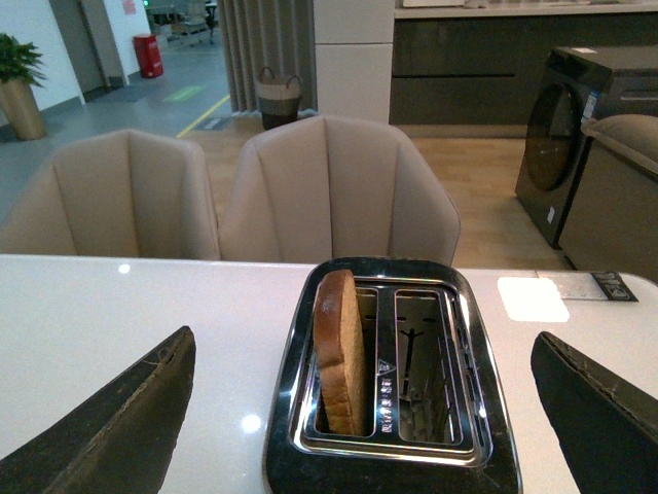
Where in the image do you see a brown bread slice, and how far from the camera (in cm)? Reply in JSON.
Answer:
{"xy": [339, 345], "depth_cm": 27.1}

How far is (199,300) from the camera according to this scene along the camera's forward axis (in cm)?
66.6

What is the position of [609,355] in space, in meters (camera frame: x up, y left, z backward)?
(-0.140, -0.378, -0.547)

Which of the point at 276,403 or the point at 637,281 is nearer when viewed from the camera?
the point at 276,403

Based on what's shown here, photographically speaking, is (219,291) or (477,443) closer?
(477,443)

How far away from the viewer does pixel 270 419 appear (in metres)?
0.267

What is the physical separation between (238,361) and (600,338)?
1.667 feet

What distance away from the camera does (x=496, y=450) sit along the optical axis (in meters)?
0.239

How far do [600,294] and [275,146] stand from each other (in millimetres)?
651

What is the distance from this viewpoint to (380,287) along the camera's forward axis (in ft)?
1.224

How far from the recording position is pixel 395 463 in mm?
235

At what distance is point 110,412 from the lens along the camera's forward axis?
7.0cm

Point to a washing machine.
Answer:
(560, 144)

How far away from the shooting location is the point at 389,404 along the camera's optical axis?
10.54 inches

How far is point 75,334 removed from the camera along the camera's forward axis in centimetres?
60.0

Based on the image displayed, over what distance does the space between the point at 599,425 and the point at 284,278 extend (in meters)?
0.649

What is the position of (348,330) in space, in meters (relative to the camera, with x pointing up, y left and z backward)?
(-0.058, -0.014, -0.299)

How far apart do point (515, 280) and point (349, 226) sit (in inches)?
14.81

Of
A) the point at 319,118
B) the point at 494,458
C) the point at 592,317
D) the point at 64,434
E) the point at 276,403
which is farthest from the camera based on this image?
the point at 319,118
